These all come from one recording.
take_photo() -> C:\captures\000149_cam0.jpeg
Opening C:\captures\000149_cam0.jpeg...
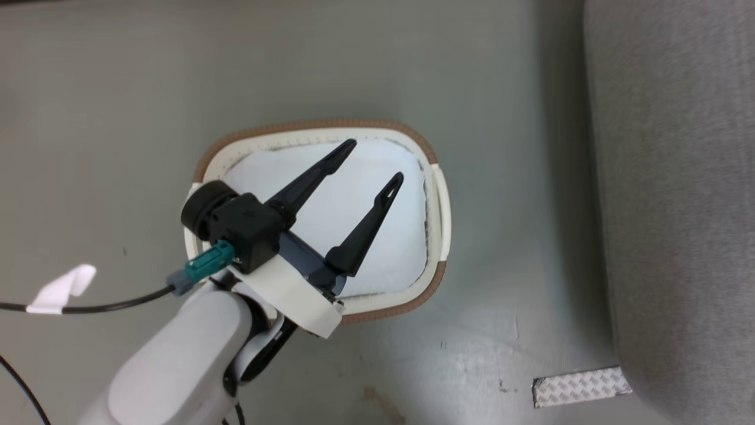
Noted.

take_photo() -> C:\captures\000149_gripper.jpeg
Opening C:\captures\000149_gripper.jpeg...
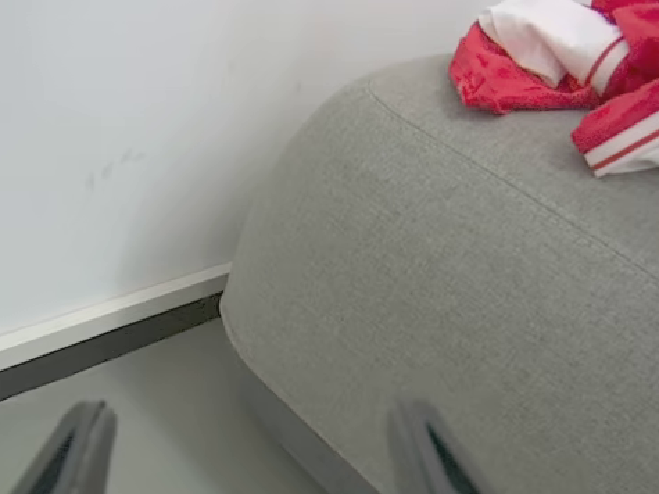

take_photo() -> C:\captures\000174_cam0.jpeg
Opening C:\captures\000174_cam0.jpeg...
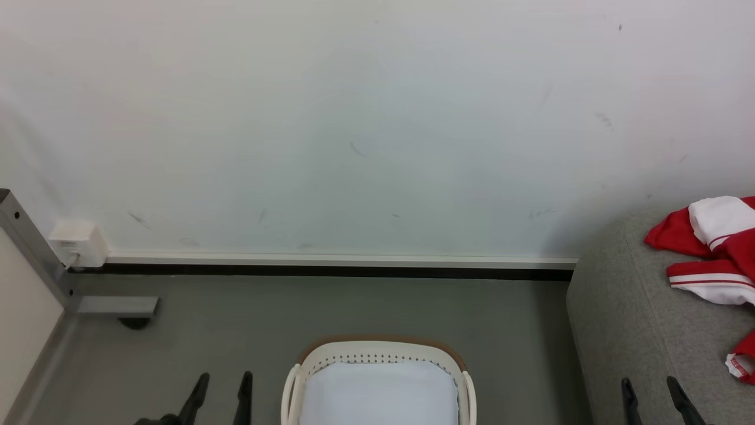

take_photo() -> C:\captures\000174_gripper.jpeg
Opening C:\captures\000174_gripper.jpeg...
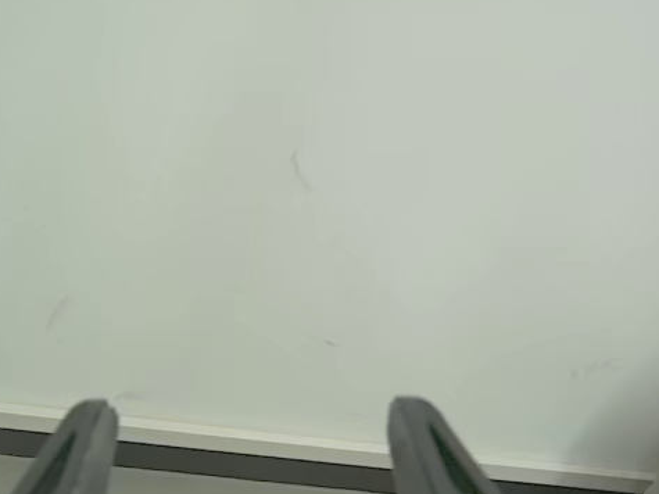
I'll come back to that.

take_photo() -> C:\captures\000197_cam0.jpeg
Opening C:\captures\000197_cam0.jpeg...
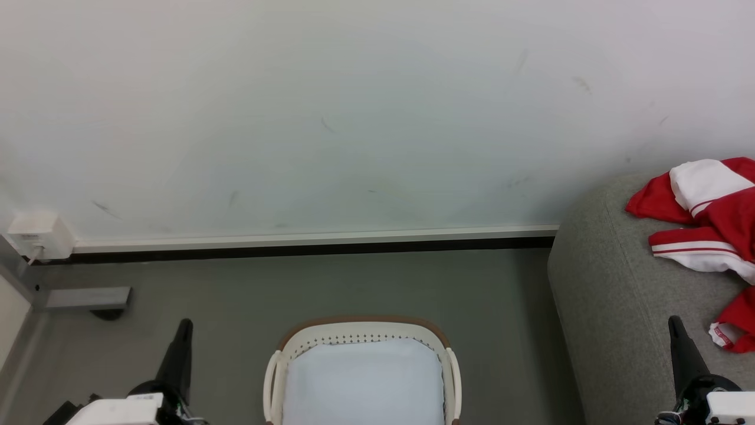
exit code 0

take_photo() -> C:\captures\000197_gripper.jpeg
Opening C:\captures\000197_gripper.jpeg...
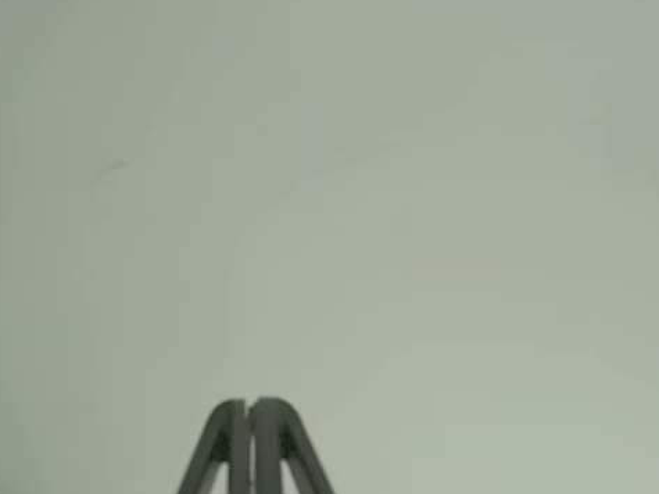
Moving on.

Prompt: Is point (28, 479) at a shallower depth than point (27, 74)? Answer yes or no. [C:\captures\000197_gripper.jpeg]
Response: no

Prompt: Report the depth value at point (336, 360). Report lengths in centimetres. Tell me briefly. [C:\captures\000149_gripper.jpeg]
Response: The depth is 46.6 cm.

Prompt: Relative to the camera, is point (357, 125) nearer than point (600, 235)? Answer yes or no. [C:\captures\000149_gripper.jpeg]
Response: no

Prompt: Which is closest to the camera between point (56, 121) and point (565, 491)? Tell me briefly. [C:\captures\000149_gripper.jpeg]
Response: Point (565, 491), by the look of it.

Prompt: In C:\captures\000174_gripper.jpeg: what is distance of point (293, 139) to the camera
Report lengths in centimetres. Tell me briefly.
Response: Point (293, 139) sits about 60.9 cm away.

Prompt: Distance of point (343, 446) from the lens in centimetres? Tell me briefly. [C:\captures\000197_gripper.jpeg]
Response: The camera is 65.9 cm from point (343, 446).

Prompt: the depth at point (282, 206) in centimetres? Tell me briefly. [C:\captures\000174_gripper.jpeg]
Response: Looks like 63.2 cm.

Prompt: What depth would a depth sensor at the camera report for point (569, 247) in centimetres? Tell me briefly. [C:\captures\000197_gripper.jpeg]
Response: About 59.8 cm.

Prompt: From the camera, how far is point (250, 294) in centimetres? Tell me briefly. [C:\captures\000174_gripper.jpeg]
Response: Close to 66.5 cm.

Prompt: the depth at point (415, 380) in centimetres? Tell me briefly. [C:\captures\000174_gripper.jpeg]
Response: That's 73.8 cm.

